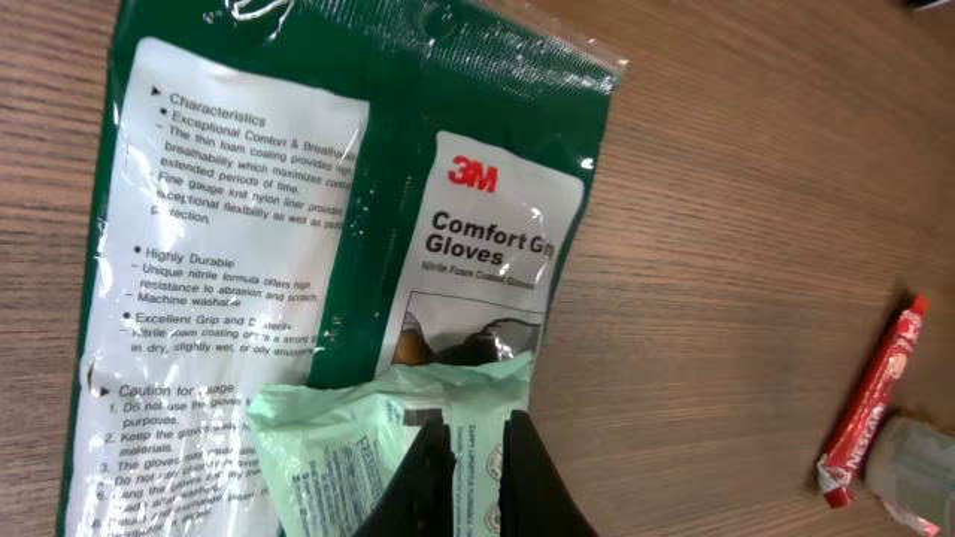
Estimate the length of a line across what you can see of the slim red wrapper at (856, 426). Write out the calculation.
Physical size ≈ 13.3 cm
Edges: (826, 501), (904, 311)
Size in the image = √((904 - 826)² + (501 - 311)²) = 205 px
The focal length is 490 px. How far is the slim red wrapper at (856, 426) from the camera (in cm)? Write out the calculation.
Distance = focal length × physical size / size in the image = 490 × 13.3 / 205 = 31.8 cm
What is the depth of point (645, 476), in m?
0.232
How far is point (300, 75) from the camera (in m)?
0.124
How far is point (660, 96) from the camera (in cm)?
18.7
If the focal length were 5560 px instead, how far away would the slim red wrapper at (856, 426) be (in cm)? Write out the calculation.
Distance = focal length × physical size / size in the image = 5560 × 13.3 / 205 = 360.7 cm
